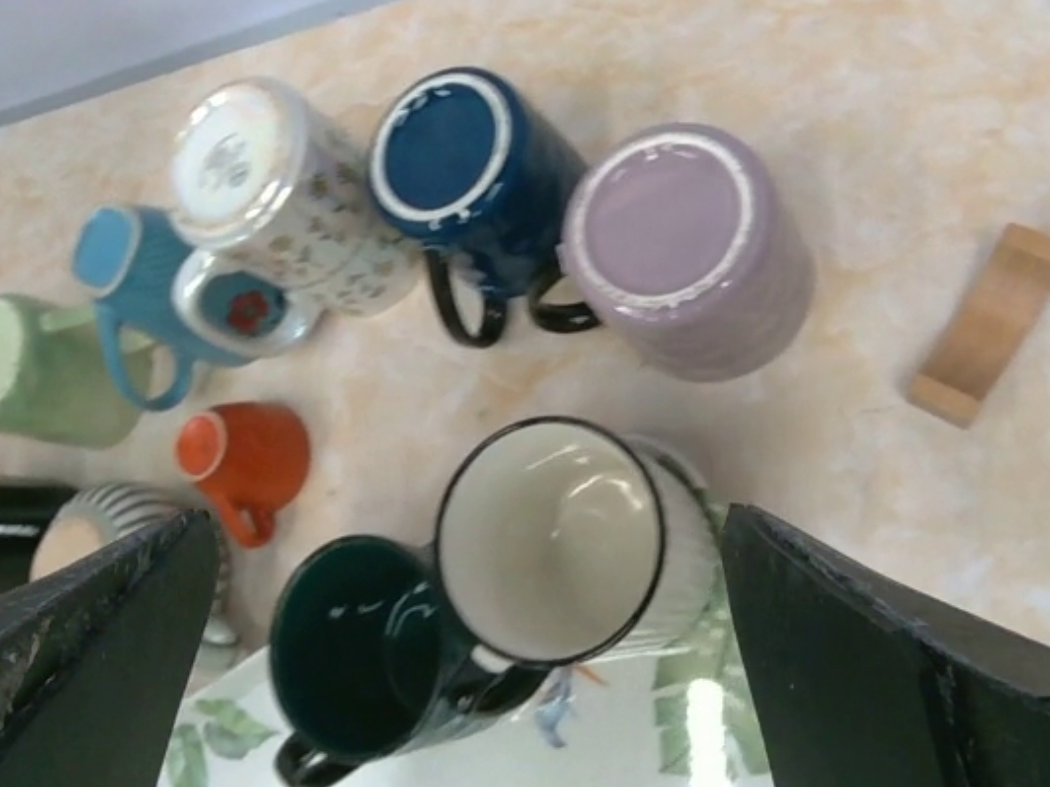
(1) Loading items starting from the right side of the image, is the orange mug at (241,442) loaded after or before the green mug at (38,393)?
1: before
2: after
Solution: 1
(2) If a line-scan sensor read this frame column by column starting from the left edge, which would it capture first, the orange mug at (241,442) or the green mug at (38,393)?
1: the orange mug
2: the green mug
Solution: 2
